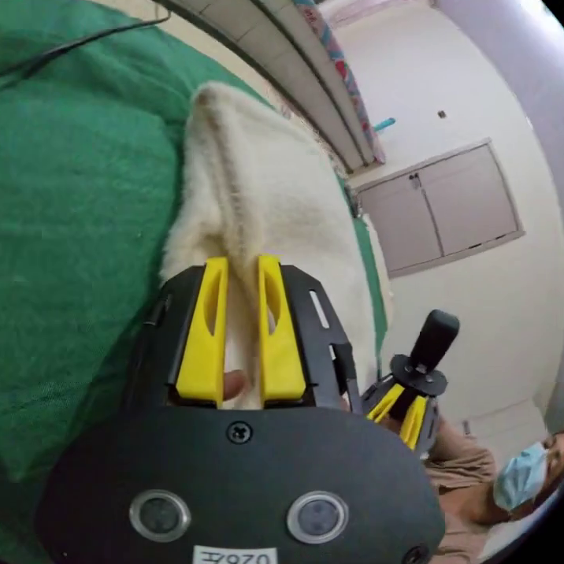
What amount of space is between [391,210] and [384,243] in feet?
1.19

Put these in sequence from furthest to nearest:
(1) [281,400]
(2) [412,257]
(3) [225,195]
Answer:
1. (2) [412,257]
2. (3) [225,195]
3. (1) [281,400]

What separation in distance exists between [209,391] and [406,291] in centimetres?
262.1

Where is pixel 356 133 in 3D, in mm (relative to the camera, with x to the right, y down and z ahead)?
(652, -1178, 1515)

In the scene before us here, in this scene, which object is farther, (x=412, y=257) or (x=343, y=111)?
(x=412, y=257)

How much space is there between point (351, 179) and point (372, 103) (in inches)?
39.81

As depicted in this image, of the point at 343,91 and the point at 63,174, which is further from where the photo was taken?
the point at 343,91

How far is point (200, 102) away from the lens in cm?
14.4

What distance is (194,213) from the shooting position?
0.397 ft

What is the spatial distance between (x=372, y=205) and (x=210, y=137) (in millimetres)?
2503

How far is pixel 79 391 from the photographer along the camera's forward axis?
6.8 centimetres

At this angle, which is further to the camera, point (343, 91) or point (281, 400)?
point (343, 91)

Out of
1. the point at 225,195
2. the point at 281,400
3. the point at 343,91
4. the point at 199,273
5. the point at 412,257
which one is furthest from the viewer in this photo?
the point at 412,257

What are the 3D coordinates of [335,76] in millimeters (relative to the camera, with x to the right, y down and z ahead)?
(343, -1080, 856)

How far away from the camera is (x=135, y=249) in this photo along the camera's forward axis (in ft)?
0.36

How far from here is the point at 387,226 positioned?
2264mm

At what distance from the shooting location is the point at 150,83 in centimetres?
12.8

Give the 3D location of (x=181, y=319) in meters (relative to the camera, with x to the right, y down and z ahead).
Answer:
(-0.039, 0.015, 0.080)

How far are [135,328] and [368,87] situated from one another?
3215 millimetres

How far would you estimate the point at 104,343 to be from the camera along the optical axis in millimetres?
85

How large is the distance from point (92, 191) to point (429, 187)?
106.10 inches

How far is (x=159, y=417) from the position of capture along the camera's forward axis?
0.05 m

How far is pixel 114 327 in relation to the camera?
9.2 cm
